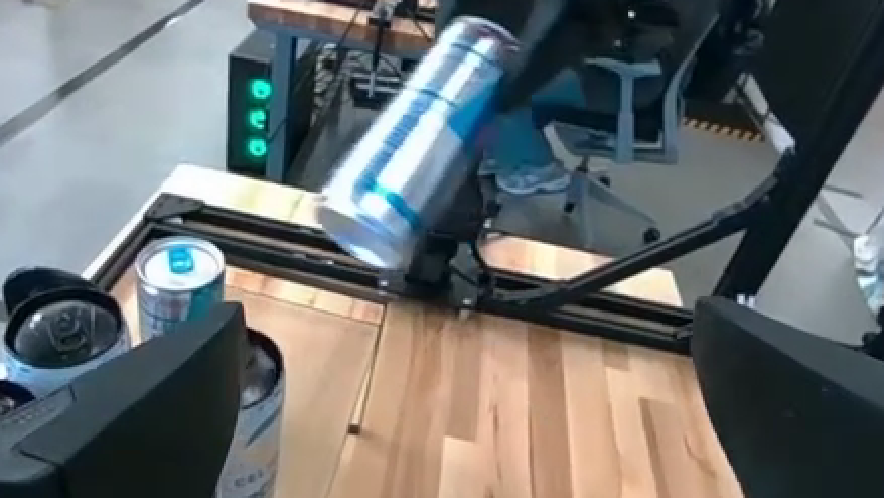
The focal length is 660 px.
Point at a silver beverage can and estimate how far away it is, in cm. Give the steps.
Position in the image: (387, 194)
Endpoints: (383, 109), (468, 171)
Span in the image = √((468 − 383)² + (171 − 109)²) = 105 px
True span ≈ 5.5 cm
Depth = focal length × true span ÷ span in the image = 660 × 5.5 ÷ 105 = 34.6 cm
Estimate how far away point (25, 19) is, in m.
3.476
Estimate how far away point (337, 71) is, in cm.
280.4
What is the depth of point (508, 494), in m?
0.634
